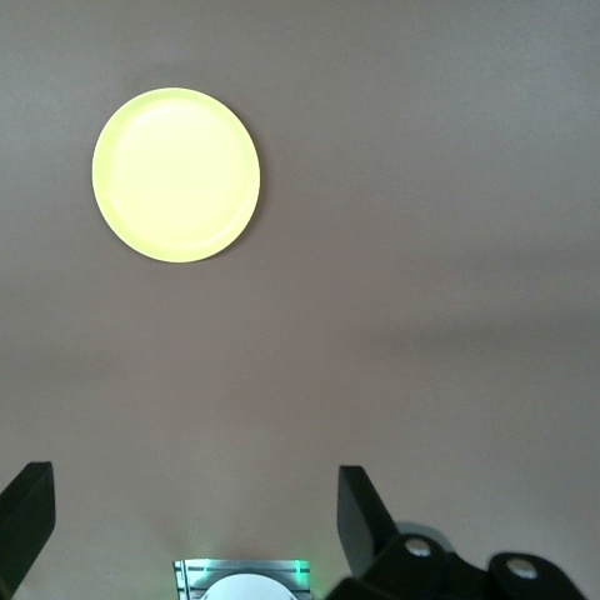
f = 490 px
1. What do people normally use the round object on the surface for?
It is normally used for serving or holding food.
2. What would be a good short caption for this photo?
Robot gripper above a yellow plate
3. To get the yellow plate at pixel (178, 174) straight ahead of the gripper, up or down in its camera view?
Up.
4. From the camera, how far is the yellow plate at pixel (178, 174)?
Around 0.540m.
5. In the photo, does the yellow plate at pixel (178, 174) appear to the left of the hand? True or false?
True.
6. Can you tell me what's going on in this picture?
A round, pale yellow plate sits on a plain greyish-brown surface, with black gripper fingers and part of a device lit with green light along the bottom edge.
